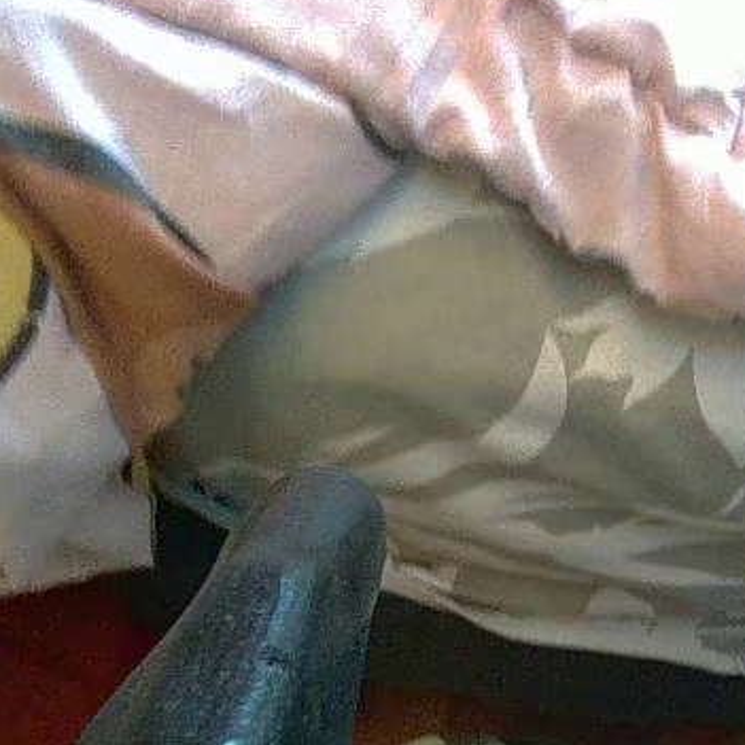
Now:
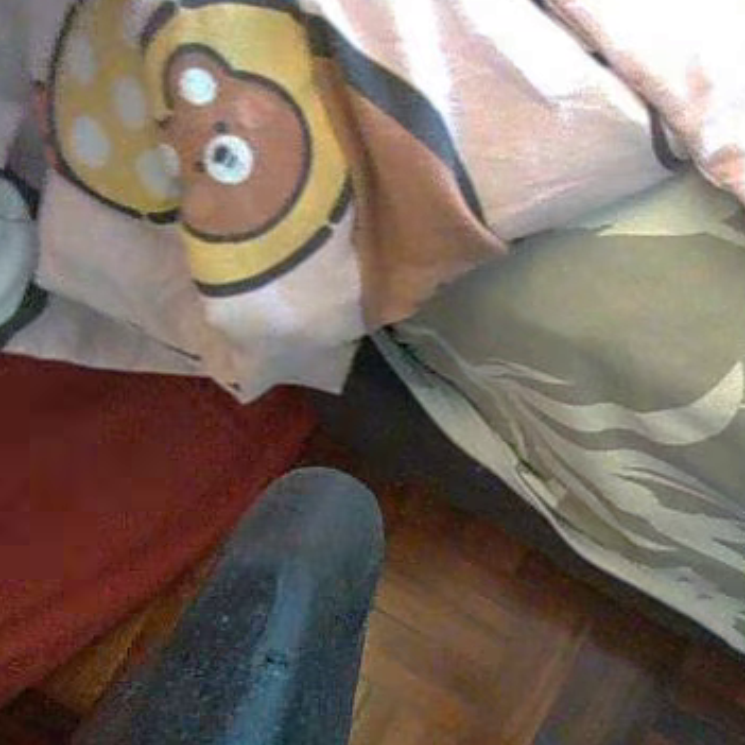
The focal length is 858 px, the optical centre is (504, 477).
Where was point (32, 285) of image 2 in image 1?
out of view
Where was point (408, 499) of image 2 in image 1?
hidden
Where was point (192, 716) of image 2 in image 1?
on the gripper
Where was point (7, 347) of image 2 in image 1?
out of view
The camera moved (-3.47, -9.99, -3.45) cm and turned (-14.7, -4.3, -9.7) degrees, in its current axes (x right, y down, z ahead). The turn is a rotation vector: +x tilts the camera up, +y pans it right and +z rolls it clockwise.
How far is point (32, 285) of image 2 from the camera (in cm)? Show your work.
In image 1: out of view, so can't triangulate
Estimated depth ~ 30.9 cm
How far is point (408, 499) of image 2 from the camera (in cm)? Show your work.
In image 1: hidden, so can't triangulate
Estimated depth ~ 70.1 cm
